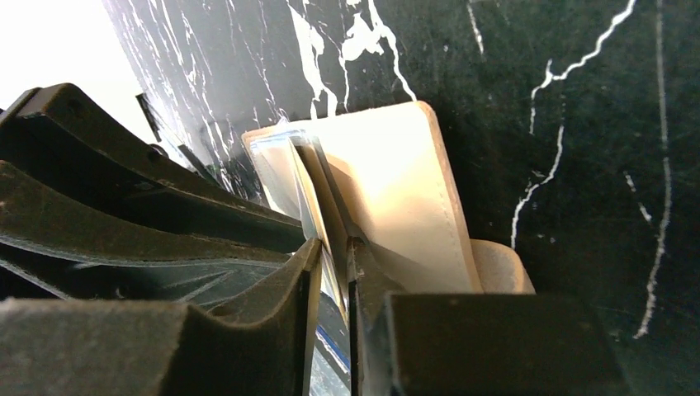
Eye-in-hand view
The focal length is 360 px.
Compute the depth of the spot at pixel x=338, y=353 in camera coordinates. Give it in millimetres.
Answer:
approximately 300 millimetres
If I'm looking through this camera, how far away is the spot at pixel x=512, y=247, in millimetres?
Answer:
approximately 91 millimetres
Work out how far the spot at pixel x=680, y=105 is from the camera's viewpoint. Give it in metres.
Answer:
approximately 0.052 metres
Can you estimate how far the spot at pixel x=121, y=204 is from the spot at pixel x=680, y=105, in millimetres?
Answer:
approximately 178 millimetres
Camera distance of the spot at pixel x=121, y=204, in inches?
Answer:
approximately 6.0 inches
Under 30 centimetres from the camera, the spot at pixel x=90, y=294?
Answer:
yes
